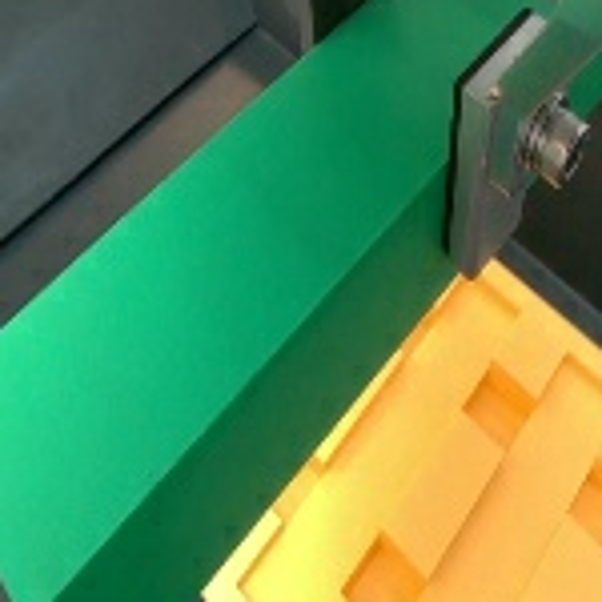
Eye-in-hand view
Distance of the point at (162, 359) from the lens? [metres] about 0.101 metres
Tell me which of the board at (515, 551) and the point at (230, 214) is more distant from the lens. the board at (515, 551)
how far away is the point at (2, 379) from the camera in this shot
[metres] about 0.103 metres
The point at (42, 367) and the point at (563, 499): which is further from the camera? the point at (563, 499)
Next, the distance between the board at (515, 551) and the point at (118, 563). [metres] about 0.279 metres
Give me the depth of the point at (363, 214). [metres] about 0.110 metres
